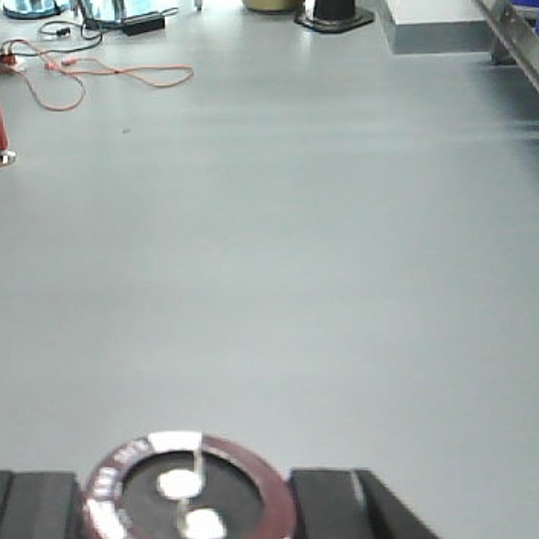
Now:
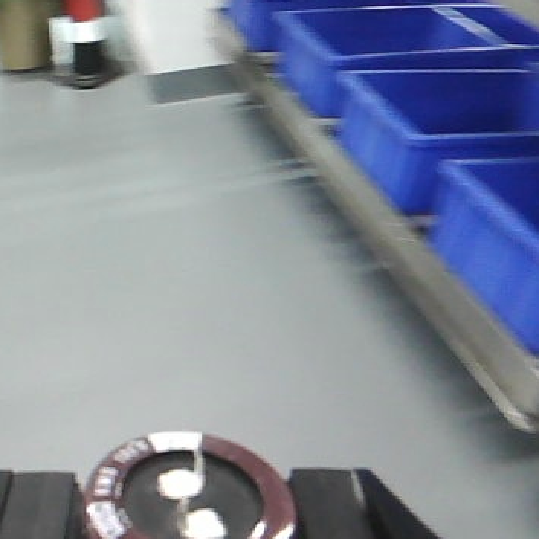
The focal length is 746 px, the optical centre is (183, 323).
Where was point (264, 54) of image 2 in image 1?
[523, 8]
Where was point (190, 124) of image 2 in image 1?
[429, 76]
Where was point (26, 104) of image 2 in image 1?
[271, 42]
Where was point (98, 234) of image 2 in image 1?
[321, 165]
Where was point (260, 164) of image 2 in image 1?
[496, 121]
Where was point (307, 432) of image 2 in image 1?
[496, 369]
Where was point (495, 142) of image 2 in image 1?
out of view
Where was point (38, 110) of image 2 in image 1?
[282, 48]
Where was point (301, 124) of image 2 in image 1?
out of view
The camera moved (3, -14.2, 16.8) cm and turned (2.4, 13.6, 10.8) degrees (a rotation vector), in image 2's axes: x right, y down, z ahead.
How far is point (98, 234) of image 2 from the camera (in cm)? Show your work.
Same point in image 1: (321, 165)
Lens distortion: small
Without the rotation = (321, 165) rotated by (-2.4, -13.6, -10.8) degrees = (115, 193)
Disparity in y = 193 - 234 = -41 px
Pixels from centre = 193 - 323 = -130 px
Depth = (focal length · move down - pixels from centre · move ahead) / disparity = (746 · (-14.2) - (-130) · 16.8) / (-41) = (-10593.2 - (-2184)) / (-41) = -8409.2 / (-41) = 205.1 cm
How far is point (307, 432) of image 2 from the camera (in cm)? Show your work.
Same point in image 1: (496, 369)
Lens distortion: small
Without the rotation = (496, 369) rotated by (-2.4, -13.6, -10.8) degrees = (310, 357)
Disparity in y = 357 - 432 = -75 px
Pixels from centre = 357 - 323 = 34 px
Depth = (focal length · move down - pixels from centre · move ahead) / disparity = (746 · (-14.2) - 34 · 16.8) / (-75) = (-10593.2 - 571.2) / (-75) = -11164.4 / (-75) = 148.9 cm
